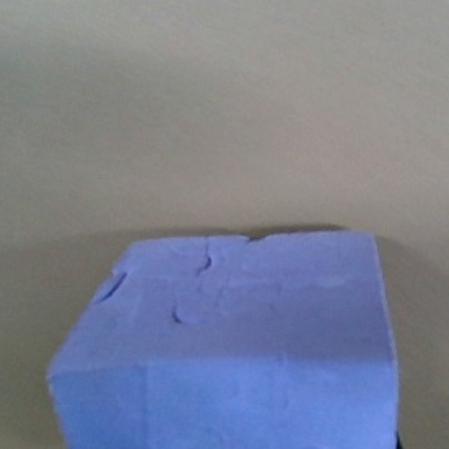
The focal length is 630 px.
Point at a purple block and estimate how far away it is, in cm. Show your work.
Location: (223, 374)
Opposite edges: (61, 419), (394, 419)
Size in the image = 394 − 61 = 333 px
Physical size ≈ 5.6 cm
Depth = focal length × physical size ÷ size in the image = 630 × 5.6 ÷ 333 = 10.6 cm
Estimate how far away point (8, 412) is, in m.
0.187
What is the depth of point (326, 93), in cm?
15.6
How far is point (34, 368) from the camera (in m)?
0.183
